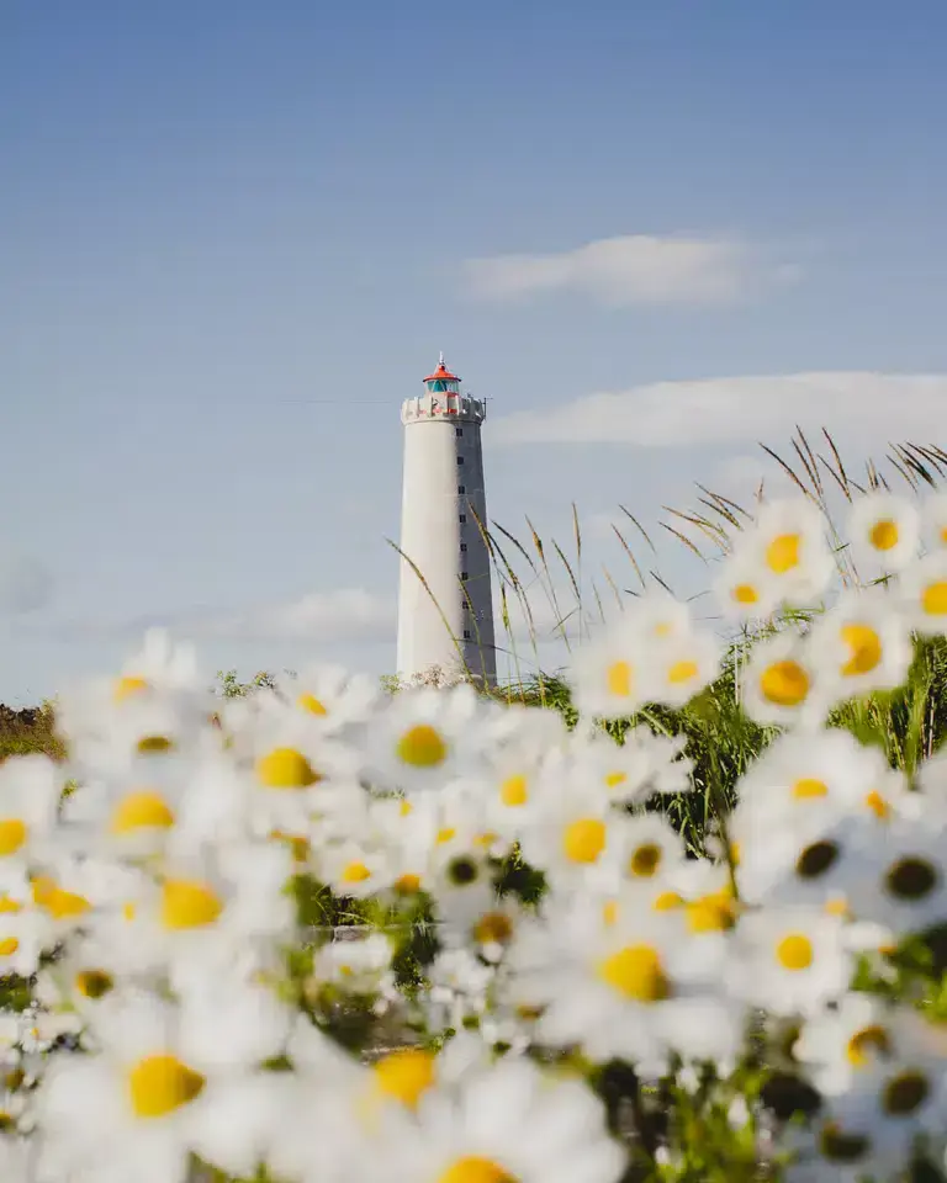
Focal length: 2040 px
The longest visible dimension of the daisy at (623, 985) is 4.6 cm.
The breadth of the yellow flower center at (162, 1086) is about 1.4 cm.
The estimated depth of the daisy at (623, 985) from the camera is 38.6 cm.
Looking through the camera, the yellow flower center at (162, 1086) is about 38.3 cm away.
